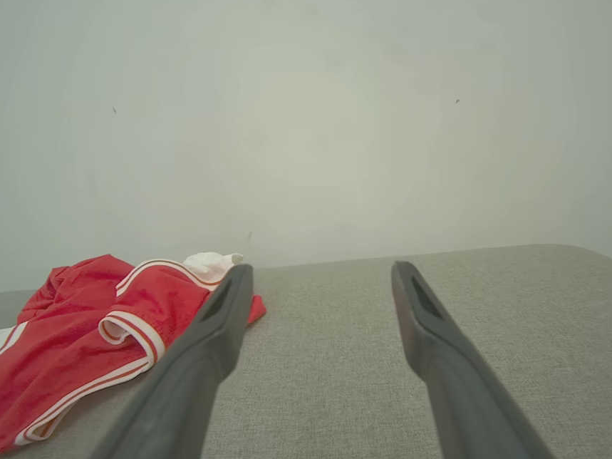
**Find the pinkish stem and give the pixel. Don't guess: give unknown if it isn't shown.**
unknown

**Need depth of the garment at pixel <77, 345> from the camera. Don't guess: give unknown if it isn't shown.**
Approximately 11.8 in.

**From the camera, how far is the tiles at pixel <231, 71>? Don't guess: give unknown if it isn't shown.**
unknown

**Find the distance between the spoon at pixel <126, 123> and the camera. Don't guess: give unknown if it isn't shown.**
unknown

